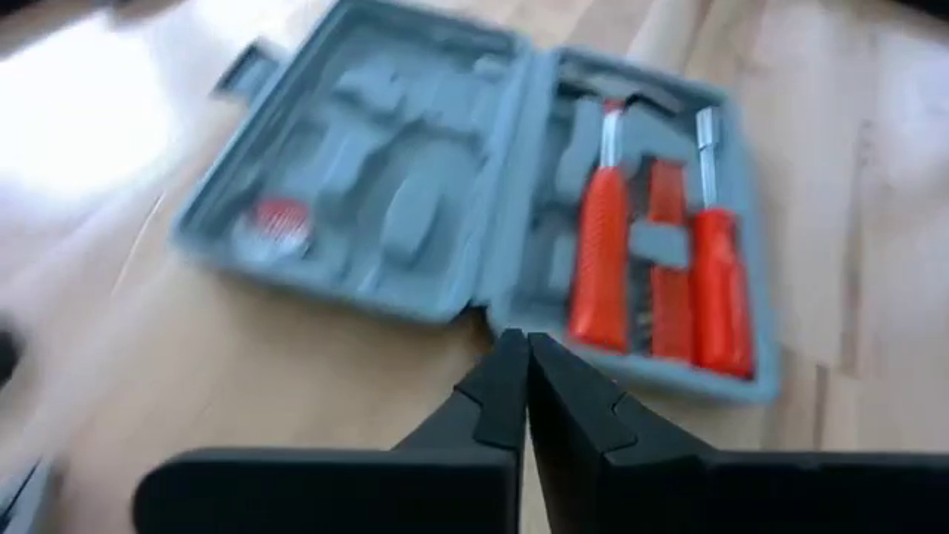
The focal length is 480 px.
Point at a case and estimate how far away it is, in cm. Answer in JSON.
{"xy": [387, 198], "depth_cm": 23.5}
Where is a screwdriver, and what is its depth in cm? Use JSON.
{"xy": [722, 321], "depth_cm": 20.7}
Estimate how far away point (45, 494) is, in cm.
15.4
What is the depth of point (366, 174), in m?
0.234
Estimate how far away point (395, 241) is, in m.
0.216
